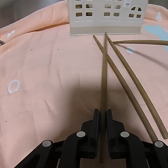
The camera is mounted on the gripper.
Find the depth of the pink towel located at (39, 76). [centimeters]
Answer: 17.1 cm.
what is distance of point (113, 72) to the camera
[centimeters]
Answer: 16.7 cm.
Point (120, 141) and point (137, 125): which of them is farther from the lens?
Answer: Point (137, 125).
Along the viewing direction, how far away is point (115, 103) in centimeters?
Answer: 13.4 cm.
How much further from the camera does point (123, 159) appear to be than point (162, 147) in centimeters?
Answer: 3.9 cm.
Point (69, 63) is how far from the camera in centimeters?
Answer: 18.5 cm.
